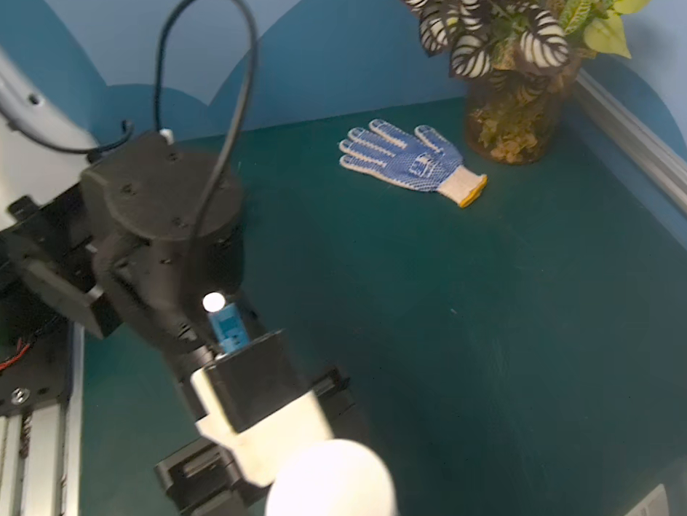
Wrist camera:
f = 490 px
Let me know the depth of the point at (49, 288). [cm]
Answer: approximately 31.3 centimetres
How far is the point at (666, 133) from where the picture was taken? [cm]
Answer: approximately 63.2 centimetres
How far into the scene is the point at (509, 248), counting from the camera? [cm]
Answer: approximately 61.9 centimetres
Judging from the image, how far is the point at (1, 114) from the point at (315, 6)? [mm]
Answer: approximately 516 millimetres
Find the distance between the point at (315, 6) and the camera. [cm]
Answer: approximately 72.4 centimetres
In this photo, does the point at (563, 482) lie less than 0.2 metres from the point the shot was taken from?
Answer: no
